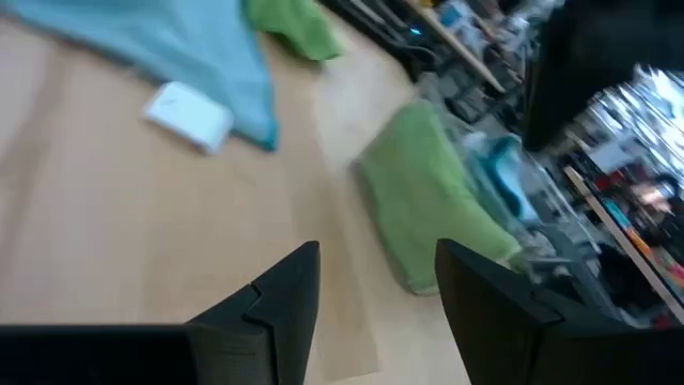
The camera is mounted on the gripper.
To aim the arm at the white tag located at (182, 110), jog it eleven centimetres to the left and three centimetres up.
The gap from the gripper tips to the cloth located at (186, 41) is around twenty-three centimetres.
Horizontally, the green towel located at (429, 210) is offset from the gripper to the right.
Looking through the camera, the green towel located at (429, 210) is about twenty-eight centimetres away.
